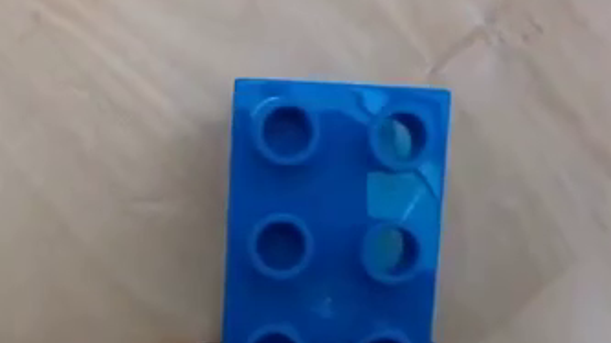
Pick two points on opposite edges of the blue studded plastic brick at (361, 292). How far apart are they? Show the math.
Real span: about 3.1 cm
Edges: (227, 285), (434, 296)
Span in the image = sqrt((434 - 227)^2 + (296 - 285)^2) = 207 px
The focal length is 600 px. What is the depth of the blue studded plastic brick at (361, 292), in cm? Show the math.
Depth = focal length * real span / span in the image = 600 * 3.1 / 207 = 9.0 cm
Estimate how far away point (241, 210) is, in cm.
8.7
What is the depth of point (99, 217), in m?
0.101
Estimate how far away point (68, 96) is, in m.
0.099
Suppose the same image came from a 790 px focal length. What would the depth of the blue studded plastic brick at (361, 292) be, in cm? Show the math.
Depth = focal length * real span / span in the image = 790 * 3.1 / 207 = 11.8 cm
